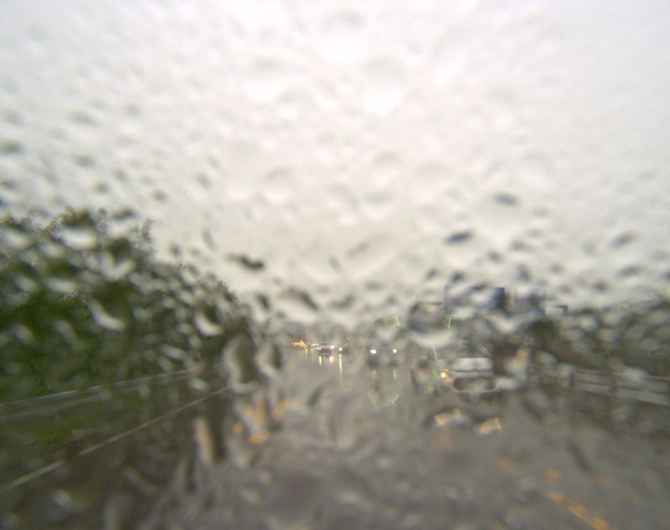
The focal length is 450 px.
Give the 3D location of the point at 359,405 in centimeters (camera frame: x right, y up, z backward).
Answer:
(65, -370, -1137)

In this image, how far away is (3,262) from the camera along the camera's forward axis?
12.6 meters

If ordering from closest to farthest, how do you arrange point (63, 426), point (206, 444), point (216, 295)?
1. point (206, 444)
2. point (63, 426)
3. point (216, 295)

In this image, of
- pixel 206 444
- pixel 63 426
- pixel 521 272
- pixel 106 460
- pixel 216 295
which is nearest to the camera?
pixel 106 460

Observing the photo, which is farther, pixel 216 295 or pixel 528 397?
pixel 216 295

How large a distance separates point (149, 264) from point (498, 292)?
194 feet

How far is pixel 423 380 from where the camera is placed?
42.2ft

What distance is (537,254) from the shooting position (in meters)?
69.4

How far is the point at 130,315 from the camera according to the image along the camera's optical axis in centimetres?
1883

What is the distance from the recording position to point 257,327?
6764 centimetres

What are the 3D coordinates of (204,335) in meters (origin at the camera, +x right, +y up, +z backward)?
(-9.85, -5.29, -33.04)

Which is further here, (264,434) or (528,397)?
(528,397)

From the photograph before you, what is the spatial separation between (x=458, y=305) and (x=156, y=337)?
53352 mm

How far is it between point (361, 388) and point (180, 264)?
16.9 m

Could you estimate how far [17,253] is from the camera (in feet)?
43.1

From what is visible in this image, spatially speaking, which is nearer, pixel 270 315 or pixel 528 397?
pixel 528 397

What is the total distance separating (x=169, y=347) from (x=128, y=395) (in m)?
14.1

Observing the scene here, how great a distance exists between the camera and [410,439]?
292 inches

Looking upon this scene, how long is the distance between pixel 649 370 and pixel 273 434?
700 inches

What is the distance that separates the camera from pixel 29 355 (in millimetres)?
13320

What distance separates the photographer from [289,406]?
454 inches

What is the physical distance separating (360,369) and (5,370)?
61.3 feet

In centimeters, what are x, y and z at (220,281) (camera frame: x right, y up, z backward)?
(-922, -146, -3628)
